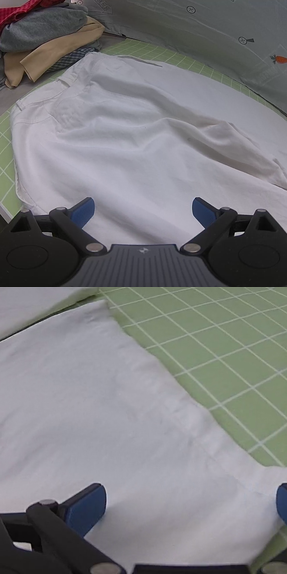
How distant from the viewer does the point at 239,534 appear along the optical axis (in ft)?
0.502

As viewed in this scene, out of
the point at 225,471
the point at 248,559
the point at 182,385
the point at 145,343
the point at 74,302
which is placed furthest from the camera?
the point at 74,302

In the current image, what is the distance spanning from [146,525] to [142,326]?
0.215 m

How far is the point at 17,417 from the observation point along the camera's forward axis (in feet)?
0.712

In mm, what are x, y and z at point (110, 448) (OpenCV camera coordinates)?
(-22, 12, 198)

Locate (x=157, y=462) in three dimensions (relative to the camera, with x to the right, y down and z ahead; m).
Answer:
(0.009, 0.020, 0.190)

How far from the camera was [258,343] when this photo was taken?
281 mm

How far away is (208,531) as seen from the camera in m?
0.157

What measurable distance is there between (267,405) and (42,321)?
9.74 inches

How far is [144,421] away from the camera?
211mm

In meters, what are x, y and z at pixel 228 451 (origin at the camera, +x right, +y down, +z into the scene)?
(0.058, 0.015, 0.194)

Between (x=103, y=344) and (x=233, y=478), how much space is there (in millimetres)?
175

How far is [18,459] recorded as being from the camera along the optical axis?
193 millimetres

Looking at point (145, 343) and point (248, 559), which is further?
point (145, 343)

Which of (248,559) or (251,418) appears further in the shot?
(251,418)

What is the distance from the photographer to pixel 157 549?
15.3 centimetres

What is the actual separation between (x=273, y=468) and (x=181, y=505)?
6.5cm

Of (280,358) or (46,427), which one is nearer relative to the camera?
(46,427)

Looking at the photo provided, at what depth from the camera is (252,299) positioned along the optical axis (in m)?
0.345

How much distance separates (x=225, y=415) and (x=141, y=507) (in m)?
0.101

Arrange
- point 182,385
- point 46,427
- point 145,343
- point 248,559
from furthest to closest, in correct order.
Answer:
point 145,343 > point 182,385 > point 46,427 > point 248,559

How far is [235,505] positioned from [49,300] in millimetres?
316

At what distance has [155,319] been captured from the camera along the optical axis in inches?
12.16
